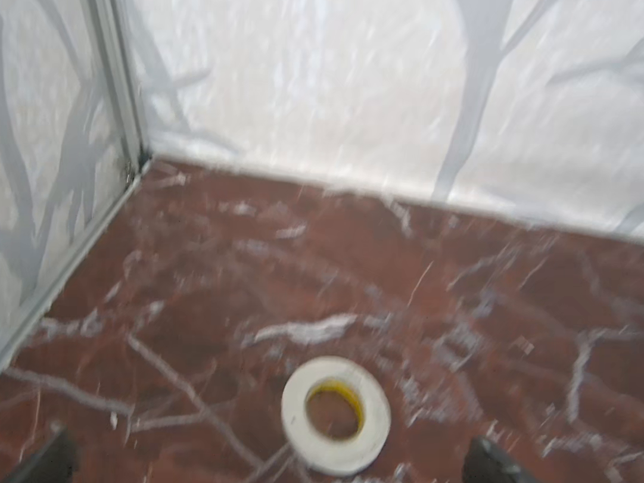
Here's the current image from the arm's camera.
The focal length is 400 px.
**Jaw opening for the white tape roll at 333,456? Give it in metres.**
Approximately 0.075 metres

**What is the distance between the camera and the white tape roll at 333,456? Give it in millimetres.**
Approximately 259 millimetres

